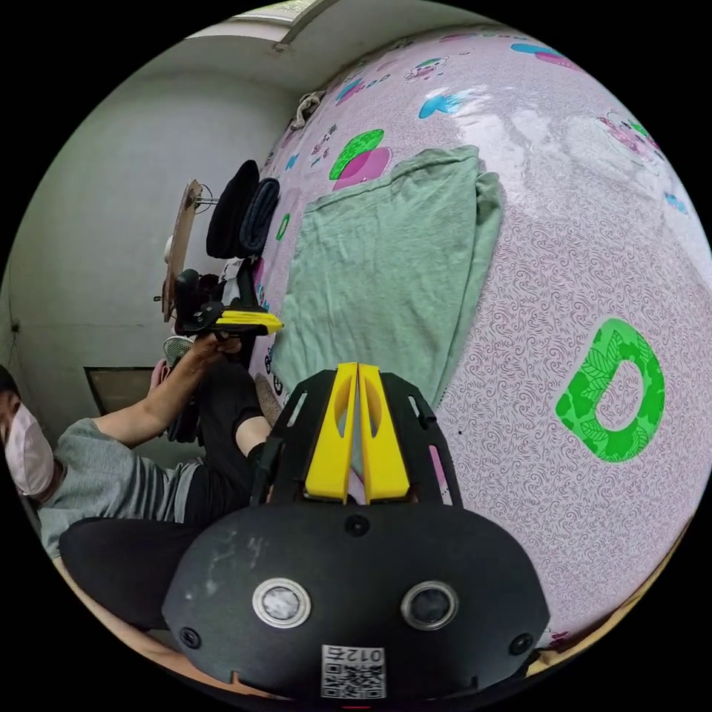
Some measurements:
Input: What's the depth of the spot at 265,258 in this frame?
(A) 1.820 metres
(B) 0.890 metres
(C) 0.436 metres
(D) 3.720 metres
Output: B
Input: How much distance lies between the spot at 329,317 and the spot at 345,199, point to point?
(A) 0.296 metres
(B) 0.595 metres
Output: A
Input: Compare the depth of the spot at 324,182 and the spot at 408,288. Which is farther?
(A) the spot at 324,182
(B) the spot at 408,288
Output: A
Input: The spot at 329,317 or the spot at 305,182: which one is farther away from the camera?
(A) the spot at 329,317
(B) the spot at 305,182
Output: B
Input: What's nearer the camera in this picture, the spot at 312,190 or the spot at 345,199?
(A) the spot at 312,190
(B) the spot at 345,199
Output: B
